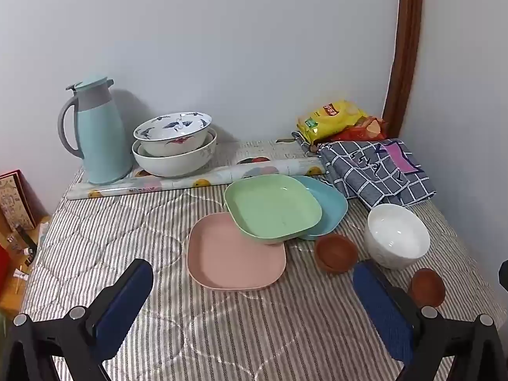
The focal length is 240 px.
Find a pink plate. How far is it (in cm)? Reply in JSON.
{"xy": [223, 258], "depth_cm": 35.5}
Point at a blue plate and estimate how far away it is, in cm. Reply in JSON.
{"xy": [332, 200], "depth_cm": 44.6}
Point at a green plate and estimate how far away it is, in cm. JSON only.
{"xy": [273, 207], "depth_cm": 40.0}
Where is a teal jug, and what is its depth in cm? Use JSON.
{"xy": [104, 153], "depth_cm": 45.2}
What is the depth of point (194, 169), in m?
0.49
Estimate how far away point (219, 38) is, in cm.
48.5
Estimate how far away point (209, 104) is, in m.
0.58
